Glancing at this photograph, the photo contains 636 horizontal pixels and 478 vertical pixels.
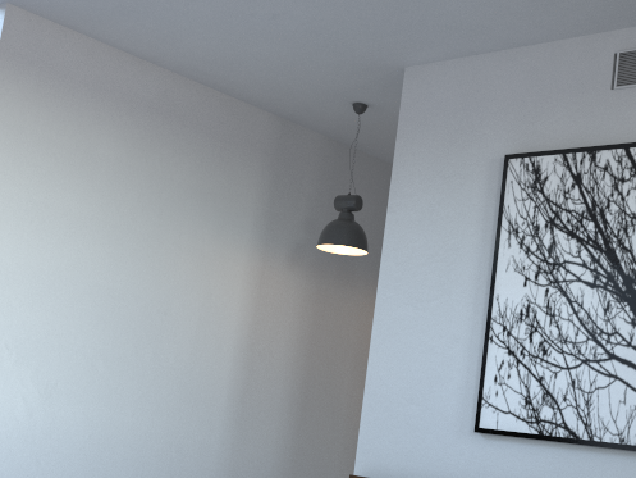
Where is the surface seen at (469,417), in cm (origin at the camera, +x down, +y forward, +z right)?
(80, 520, 68)

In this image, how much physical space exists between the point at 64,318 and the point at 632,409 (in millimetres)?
2874

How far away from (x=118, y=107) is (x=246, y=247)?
123 centimetres

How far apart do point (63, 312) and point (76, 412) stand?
54 cm

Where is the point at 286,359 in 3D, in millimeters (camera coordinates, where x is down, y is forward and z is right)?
(751, 7082, -202)

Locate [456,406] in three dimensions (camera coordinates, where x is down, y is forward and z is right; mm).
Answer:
(768, 5255, 627)

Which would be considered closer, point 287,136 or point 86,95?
point 86,95

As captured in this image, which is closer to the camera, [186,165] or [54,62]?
[54,62]

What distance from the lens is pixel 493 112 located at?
18.0ft

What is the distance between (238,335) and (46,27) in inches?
84.5

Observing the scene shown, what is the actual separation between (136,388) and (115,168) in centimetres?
122

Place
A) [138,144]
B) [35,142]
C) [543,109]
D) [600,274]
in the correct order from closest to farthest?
[600,274]
[543,109]
[35,142]
[138,144]

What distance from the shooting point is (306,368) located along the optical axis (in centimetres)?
722

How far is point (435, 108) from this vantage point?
18.8ft

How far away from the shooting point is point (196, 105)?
660cm

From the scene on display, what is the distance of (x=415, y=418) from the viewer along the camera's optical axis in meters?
5.39

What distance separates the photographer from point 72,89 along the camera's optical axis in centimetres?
596

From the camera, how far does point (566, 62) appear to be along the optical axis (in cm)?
528

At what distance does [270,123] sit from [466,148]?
182cm

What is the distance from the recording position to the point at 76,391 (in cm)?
592

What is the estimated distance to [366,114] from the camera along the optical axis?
22.4 ft

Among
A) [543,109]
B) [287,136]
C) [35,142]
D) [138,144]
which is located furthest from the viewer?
[287,136]

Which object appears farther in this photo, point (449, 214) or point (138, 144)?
point (138, 144)
